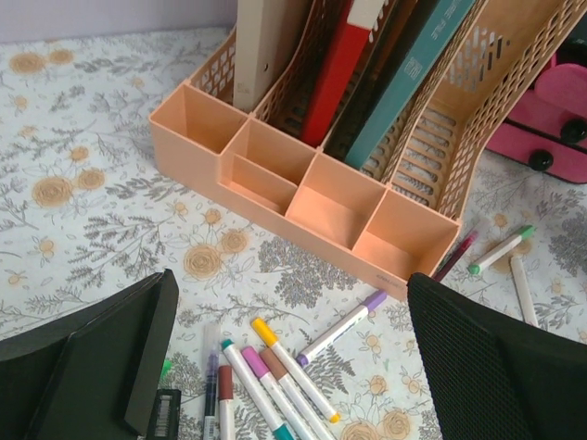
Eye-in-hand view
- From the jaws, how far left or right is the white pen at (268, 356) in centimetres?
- 2.4 cm left
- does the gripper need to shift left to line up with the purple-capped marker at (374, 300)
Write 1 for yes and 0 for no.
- 0
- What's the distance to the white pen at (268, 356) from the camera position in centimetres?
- Approx. 38.5 cm
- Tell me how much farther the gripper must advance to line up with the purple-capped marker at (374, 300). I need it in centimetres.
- Approx. 13.5 cm
